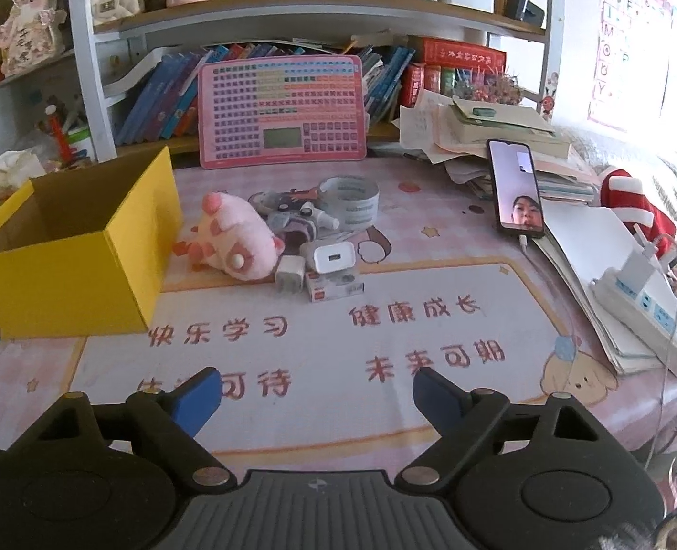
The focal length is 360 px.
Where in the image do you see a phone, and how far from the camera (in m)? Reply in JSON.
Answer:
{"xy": [516, 187], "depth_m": 0.465}

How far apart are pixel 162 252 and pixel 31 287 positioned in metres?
0.161

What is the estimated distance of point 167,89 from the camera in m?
0.611

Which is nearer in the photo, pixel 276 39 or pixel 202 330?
pixel 202 330

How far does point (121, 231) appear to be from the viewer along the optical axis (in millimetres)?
267

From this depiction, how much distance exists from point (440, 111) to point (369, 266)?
0.411m

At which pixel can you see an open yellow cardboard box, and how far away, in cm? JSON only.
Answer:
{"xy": [65, 276], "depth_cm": 25.0}

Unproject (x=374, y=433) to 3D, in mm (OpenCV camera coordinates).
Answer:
(28, 118, 246)

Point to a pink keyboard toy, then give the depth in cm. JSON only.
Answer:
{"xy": [282, 113], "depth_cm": 61.5}

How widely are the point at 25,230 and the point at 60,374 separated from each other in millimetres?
256

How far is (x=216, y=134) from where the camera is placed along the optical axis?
606mm

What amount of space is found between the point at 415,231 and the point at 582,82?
1007 mm

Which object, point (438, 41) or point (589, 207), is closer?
point (589, 207)

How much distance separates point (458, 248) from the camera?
43.8 centimetres

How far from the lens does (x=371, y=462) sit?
0.228 meters

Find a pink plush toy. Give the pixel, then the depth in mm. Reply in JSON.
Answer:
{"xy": [237, 242], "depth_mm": 337}

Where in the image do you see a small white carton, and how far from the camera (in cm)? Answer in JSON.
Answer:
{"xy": [334, 288], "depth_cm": 35.3}

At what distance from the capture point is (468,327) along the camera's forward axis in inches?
13.12

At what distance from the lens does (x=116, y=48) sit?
59.6 centimetres

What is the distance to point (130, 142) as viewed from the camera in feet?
2.160

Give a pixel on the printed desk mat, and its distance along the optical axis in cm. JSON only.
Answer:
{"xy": [327, 343], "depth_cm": 31.4}

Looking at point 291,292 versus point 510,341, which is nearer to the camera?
point 510,341

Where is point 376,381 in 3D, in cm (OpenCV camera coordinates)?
(3.2, 8.7, 28.3)
